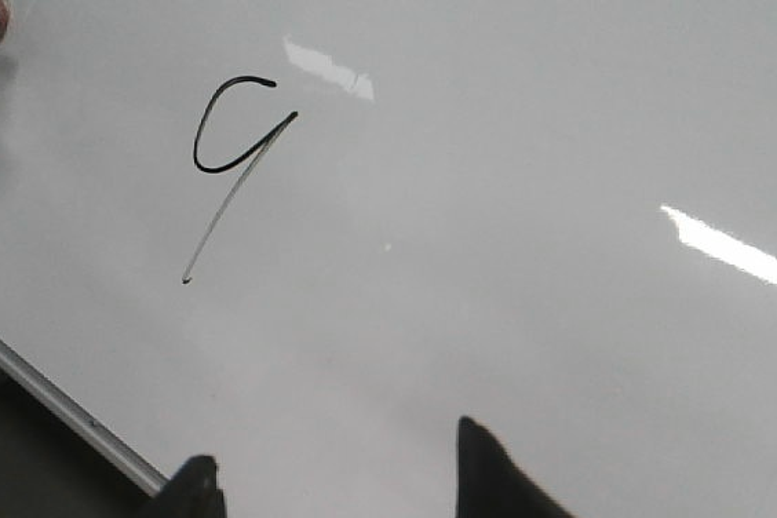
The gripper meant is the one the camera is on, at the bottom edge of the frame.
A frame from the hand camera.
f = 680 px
<question>How far sideways must you move the gripper to be aligned with the whiteboard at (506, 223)?</question>
<answer>Right by 8.4 cm</answer>
<question>What's the depth of the whiteboard in this frame?</question>
<answer>34.4 cm</answer>
